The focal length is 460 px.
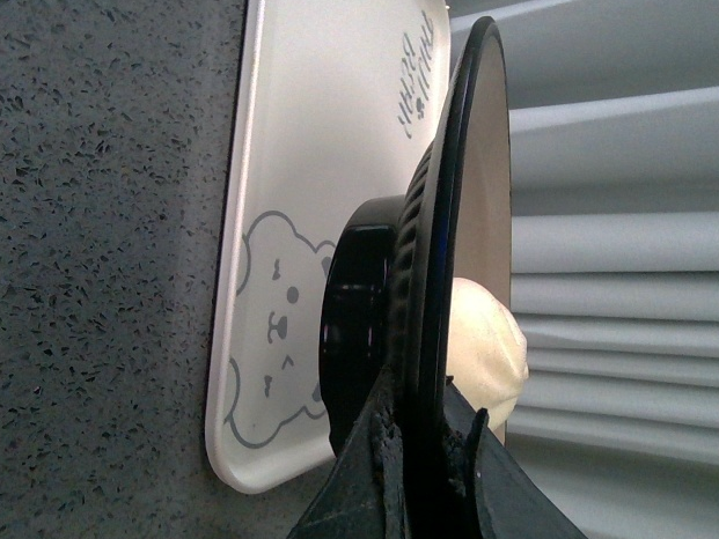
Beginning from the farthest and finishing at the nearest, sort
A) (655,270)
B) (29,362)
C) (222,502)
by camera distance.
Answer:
1. (655,270)
2. (222,502)
3. (29,362)

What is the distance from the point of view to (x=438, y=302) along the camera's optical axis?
0.080 meters

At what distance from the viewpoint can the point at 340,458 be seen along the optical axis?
7.0cm

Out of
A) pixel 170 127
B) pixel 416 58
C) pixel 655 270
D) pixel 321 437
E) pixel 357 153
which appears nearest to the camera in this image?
pixel 170 127

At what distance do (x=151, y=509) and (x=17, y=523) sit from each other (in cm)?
4.6

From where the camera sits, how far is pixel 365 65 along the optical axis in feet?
1.054

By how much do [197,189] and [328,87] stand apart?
12.5cm

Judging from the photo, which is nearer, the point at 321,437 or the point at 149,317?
the point at 149,317

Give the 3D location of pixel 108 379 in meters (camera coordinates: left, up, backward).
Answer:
(0.082, -0.036, -0.149)

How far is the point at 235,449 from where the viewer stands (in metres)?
0.195

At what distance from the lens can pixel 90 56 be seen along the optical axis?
0.472 feet

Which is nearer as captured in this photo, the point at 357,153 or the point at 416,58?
the point at 357,153

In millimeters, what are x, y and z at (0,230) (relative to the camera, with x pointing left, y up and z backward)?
(95, 10, -121)

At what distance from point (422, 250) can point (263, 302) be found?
0.145m

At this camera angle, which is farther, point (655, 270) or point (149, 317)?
point (655, 270)

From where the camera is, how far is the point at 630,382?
1.276 feet

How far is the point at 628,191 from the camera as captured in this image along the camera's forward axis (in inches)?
17.07

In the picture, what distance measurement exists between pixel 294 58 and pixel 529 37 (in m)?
0.337

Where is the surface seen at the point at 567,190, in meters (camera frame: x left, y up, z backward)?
(-0.209, 0.080, -0.461)

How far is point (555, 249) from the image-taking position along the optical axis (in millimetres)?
426

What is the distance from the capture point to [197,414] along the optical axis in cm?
18.4

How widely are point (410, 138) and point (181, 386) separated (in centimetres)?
30.1
